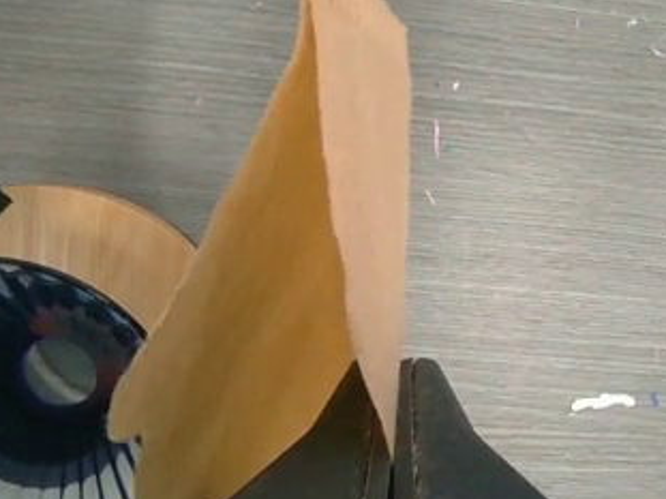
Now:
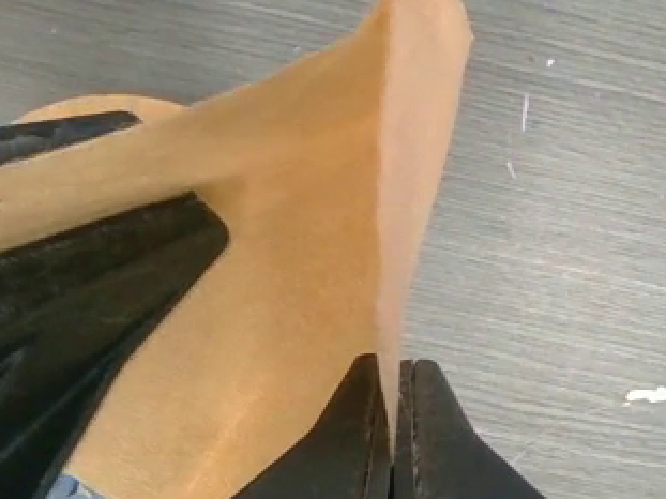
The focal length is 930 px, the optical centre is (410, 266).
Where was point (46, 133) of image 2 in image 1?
moved
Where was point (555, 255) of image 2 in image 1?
[485, 277]
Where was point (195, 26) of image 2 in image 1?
[91, 89]
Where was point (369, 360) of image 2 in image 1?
on the gripper
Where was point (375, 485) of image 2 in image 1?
on the gripper
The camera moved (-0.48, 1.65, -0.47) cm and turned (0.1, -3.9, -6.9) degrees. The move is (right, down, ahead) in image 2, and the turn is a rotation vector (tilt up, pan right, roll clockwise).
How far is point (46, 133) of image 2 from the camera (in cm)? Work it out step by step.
Same point in image 1: it moved, so can't triangulate
Depth ≈ 14.2 cm
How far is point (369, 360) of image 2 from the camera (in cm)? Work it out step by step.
Same point in image 1: it moves with the camera, so can't triangulate
Depth ≈ 13.2 cm
